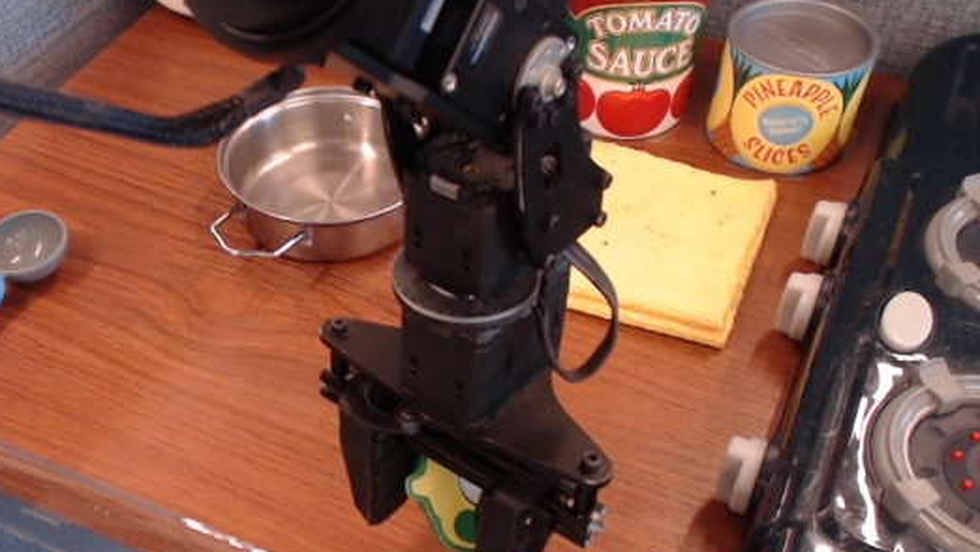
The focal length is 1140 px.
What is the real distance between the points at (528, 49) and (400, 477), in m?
0.18
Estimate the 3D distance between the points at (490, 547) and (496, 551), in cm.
0.2
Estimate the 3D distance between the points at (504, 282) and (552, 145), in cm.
4.3
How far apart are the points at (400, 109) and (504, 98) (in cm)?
4.3
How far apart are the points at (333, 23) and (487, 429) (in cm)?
15.8
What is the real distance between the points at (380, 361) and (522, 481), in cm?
5.7
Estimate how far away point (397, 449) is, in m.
0.37
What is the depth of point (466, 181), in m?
0.28
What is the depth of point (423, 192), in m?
0.29
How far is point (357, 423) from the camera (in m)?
0.35
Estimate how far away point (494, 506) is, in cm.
32.8
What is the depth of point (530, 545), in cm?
33.5
